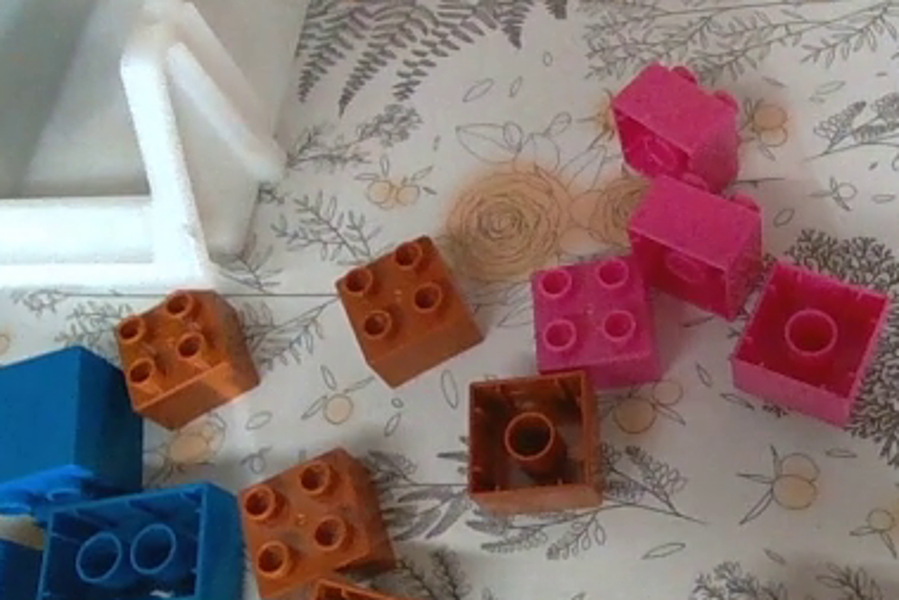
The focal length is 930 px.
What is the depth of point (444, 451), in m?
0.27
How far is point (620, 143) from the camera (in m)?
0.29
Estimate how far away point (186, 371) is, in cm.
27.2
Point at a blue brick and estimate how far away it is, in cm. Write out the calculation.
Position in the image: (136, 551)
Opposite edges: (41, 562), (242, 547)
Size in the image = √((242 − 41)² + (562 − 547)²) = 202 px
True size ≈ 5.4 cm
Depth = focal length × true size ÷ size in the image = 930 × 5.4 ÷ 202 = 24.9 cm
